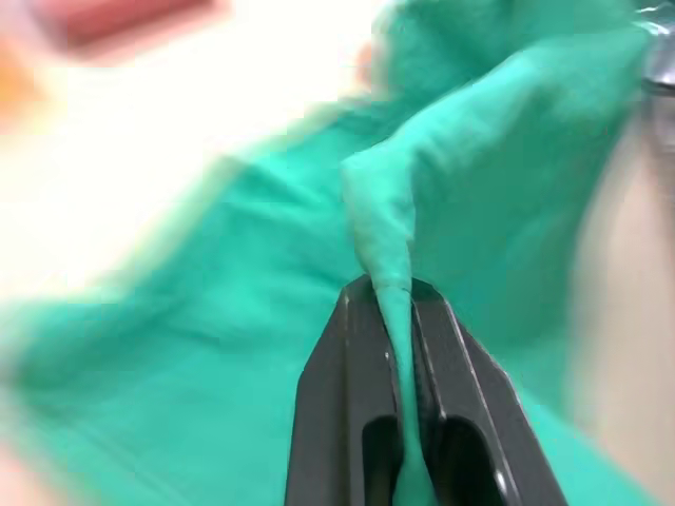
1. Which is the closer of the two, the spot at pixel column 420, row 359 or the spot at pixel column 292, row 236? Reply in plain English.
The spot at pixel column 420, row 359 is the nearer one.
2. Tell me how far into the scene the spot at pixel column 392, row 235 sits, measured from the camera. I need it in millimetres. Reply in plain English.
The depth is 78 mm.
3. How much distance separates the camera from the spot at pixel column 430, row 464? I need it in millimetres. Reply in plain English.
The spot at pixel column 430, row 464 sits about 61 mm away.
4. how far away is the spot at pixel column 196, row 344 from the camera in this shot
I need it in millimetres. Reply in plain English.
About 190 mm from the camera.
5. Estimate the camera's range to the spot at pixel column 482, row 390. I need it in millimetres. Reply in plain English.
Its depth is about 60 mm.
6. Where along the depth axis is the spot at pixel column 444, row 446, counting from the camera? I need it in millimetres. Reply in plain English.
Close to 59 mm.
